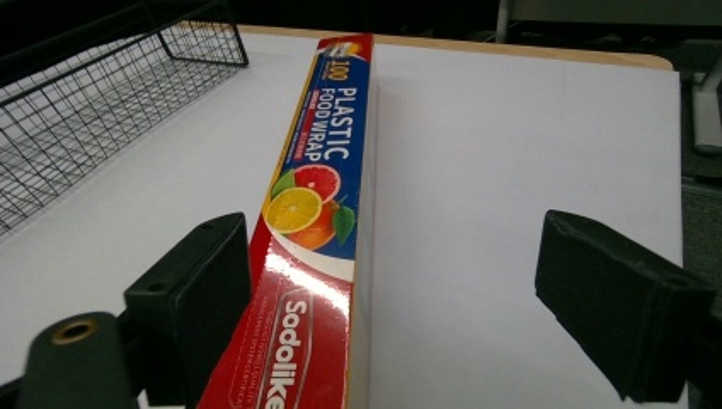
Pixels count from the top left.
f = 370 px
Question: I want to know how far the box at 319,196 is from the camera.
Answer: 18.8 cm.

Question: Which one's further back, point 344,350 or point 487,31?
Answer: Point 487,31.

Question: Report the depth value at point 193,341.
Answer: 6.5 cm.

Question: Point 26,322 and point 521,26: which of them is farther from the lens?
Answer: Point 521,26.

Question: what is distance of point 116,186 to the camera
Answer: 31.6 cm.

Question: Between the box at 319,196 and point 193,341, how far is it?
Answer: 12.6 cm.

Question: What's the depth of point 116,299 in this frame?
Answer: 23.0 cm.

